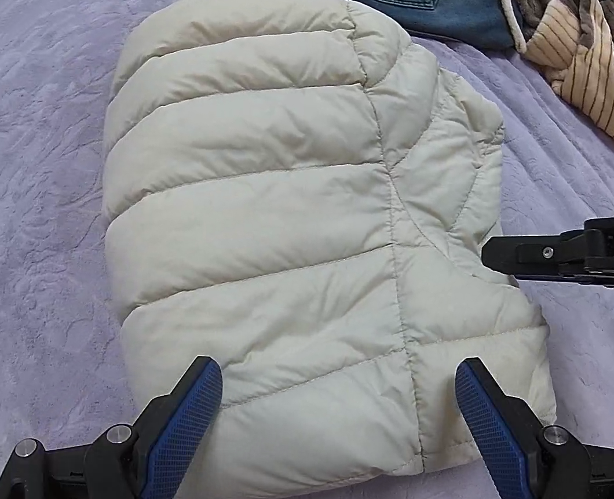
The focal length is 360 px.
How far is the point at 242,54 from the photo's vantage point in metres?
0.156

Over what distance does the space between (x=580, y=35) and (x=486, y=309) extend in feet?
1.758

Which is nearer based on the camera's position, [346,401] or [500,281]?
[346,401]

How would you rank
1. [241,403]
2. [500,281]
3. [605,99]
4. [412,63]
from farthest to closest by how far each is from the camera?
[605,99], [412,63], [500,281], [241,403]

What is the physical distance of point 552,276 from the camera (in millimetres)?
135

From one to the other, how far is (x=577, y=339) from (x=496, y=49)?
43.4 cm

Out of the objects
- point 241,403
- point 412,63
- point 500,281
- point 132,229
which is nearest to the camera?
point 241,403

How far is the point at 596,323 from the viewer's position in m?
0.265

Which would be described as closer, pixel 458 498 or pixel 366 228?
pixel 366 228

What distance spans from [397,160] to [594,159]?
0.423 m

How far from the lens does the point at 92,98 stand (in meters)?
0.260

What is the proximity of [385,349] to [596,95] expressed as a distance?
536 millimetres

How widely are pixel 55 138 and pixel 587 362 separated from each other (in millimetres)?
518

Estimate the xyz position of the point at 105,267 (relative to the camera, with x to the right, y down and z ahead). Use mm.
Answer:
(-137, 11, 215)

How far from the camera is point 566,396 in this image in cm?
23.0

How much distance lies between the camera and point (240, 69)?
0.506 feet

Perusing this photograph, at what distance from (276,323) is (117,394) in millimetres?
138

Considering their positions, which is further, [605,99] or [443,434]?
[605,99]

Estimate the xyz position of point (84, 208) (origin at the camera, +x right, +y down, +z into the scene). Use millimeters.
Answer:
(-165, -31, 226)

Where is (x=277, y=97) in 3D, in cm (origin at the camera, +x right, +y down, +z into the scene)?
(-1.5, -7.0, 15.5)

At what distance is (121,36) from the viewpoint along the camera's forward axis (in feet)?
0.993

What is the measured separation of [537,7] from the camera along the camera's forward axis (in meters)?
0.388

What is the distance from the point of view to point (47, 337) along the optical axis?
0.188 metres
